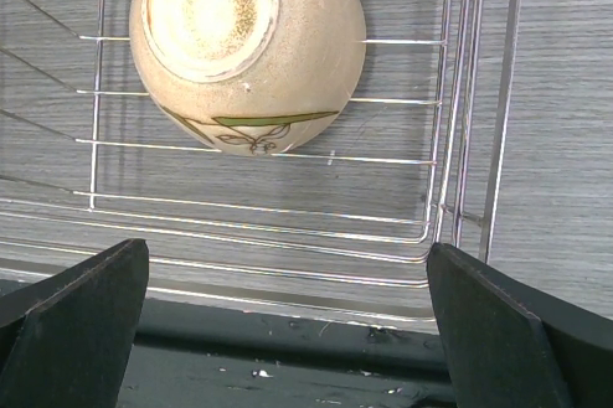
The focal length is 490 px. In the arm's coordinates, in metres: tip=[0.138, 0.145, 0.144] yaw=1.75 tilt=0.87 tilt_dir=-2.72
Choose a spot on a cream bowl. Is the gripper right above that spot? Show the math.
Cream bowl: at (247, 17)
Going straight down, the gripper lands at: (353, 221)
Offset right in the picture ≈ -0.029 m
Offset up in the picture ≈ 0.088 m
Picture right, in the arm's axes = (cos(yaw), sin(yaw)) = (cos(1.75), sin(1.75)) = (-0.178, 0.984)
Picture up, in the arm's axes = (-sin(yaw), cos(yaw)) = (-0.984, -0.178)
Move = offset right × picture right + offset up × picture up = -0.029 × (-0.178, 0.984) + 0.088 × (-0.984, -0.178) = (-0.081, -0.044) m
Goal = tip + move = (0.138, 0.145) + (-0.081, -0.044) = (0.057, 0.101) m
Distance to move = √((-0.081)² + (-0.044)²) = 0.092 m
Lined up (within 0.02 m)? 0.092 ≥ 0.02, so no
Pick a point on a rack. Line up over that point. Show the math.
Rack: at (37, 155)
Going straight down, the gripper lands at: (353, 221)
Offset right in the picture ≈ -0.213 m
Offset up in the picture ≈ 0.038 m
Picture right, in the arm's axes = (cos(yaw), sin(yaw)) = (cos(1.75), sin(1.75)) = (-0.178, 0.984)
Picture up, in the arm's axes = (-sin(yaw), cos(yaw)) = (-0.984, -0.178)
Move = offset right × picture right + offset up × picture up = -0.213 × (-0.178, 0.984) + 0.038 × (-0.984, -0.178) = (0.001, -0.216) m
Goal = tip + move = (0.138, 0.145) + (0.001, -0.216) = (0.139, -0.071) m
Distance to move = √(0.001² + (-0.216)²) = 0.216 m
Lined up to begin with (within 0.02 m)? 0.216 ≥ 0.02, so no
